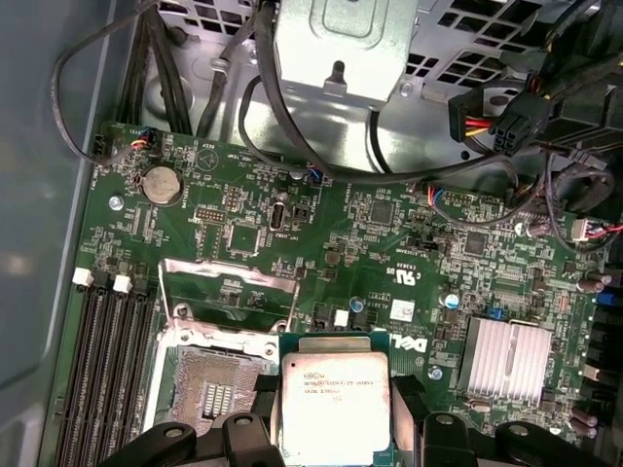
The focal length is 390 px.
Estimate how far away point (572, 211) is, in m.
0.231
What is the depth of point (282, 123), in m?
0.159
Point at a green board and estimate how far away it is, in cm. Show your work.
Pixel: (347, 240)
Opposite edges: (85, 216), (584, 342)
Apparent size = √((584 − 85)² + (342 − 216)²) = 515 px
True size ≈ 29.9 cm
Distance from the camera = focal length × true size ÷ apparent size = 390 × 29.9 ÷ 515 = 22.6 cm
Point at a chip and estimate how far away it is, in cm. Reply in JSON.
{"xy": [477, 240], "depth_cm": 22.4}
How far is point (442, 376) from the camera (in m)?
0.224
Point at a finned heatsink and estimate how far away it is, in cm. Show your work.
Pixel: (504, 360)
Opposite edges: (464, 354), (545, 367)
Apparent size = √((545 − 464)² + (367 − 354)²) = 82 px
True size ≈ 4.6 cm
Distance from the camera = focal length × true size ÷ apparent size = 390 × 4.6 ÷ 82 = 21.9 cm
